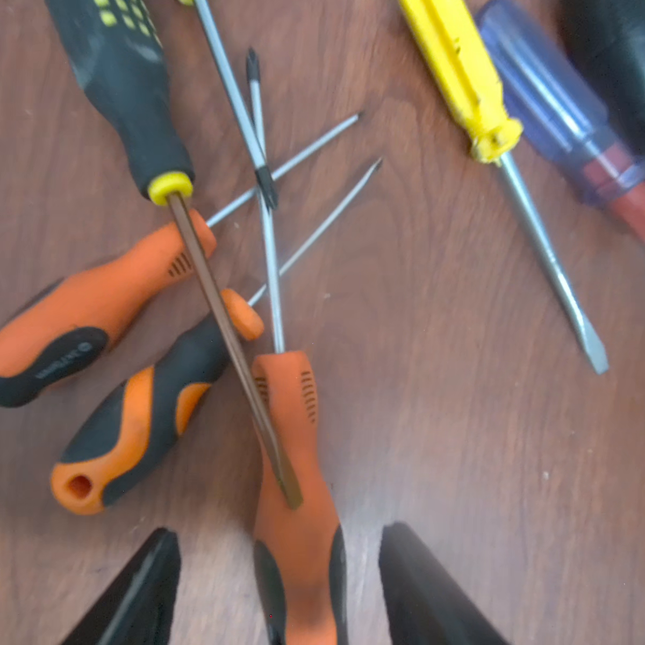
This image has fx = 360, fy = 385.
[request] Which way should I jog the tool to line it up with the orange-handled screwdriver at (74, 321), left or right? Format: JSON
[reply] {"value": "left"}
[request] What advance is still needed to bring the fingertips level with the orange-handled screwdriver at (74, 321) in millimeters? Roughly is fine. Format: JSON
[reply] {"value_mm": 34}
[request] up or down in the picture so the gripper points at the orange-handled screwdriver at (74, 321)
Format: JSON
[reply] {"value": "up"}
